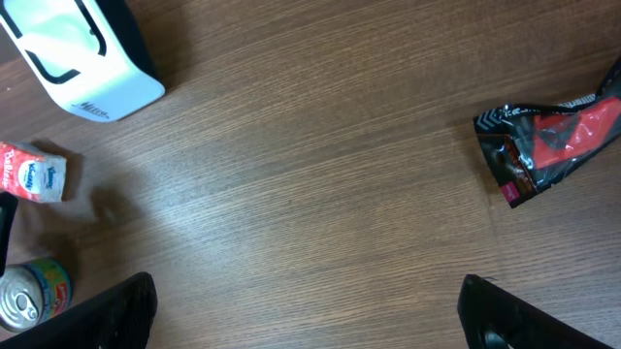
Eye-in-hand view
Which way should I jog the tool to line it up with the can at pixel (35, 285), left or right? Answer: Left
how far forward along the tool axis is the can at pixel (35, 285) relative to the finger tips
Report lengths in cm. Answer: 17.5 cm
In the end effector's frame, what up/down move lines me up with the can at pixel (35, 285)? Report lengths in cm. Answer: 17.2 cm down
